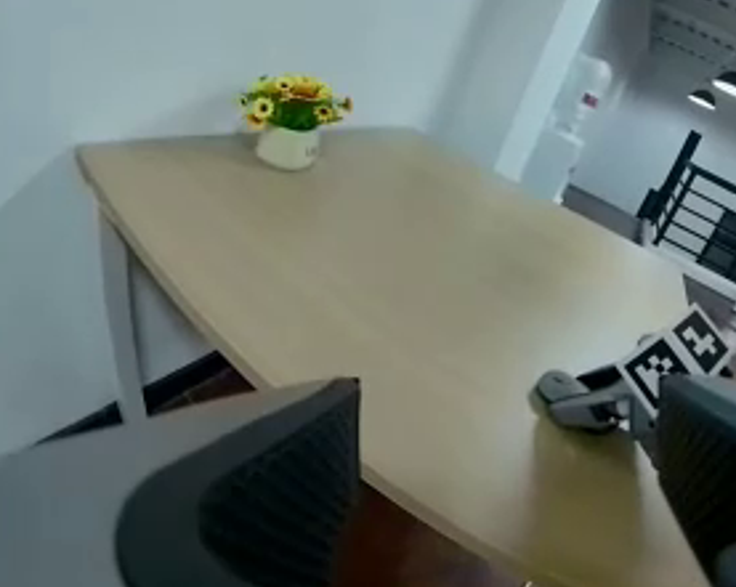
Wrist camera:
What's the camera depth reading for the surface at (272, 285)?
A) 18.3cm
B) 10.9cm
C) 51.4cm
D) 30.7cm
C
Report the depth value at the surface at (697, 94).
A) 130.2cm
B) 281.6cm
B
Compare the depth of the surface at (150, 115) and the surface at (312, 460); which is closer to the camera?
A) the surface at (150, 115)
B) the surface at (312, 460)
B
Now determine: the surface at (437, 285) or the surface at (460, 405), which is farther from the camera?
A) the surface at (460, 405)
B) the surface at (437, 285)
B
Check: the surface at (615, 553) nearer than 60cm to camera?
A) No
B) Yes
B
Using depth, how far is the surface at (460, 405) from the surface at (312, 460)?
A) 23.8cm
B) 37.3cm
B
